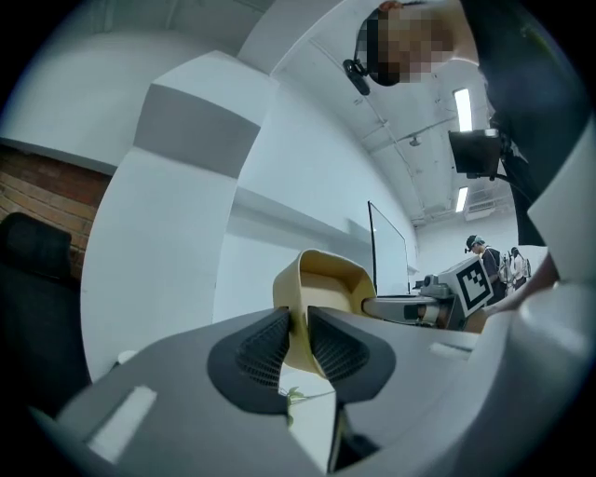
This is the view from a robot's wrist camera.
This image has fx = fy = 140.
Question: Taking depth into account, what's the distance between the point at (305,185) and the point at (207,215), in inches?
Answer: 21.1

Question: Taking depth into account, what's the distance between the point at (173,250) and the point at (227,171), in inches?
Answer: 12.3

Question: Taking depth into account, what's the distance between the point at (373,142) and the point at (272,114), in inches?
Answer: 69.7

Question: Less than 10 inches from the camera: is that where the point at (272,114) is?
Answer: No

